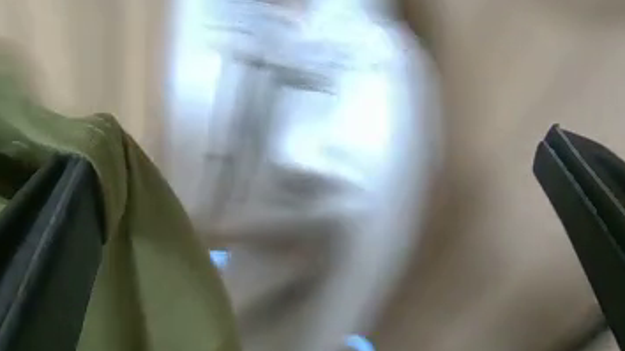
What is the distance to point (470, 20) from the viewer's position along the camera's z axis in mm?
595

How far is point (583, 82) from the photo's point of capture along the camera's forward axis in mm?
597

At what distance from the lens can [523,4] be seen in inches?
22.15

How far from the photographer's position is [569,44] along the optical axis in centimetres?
57.5
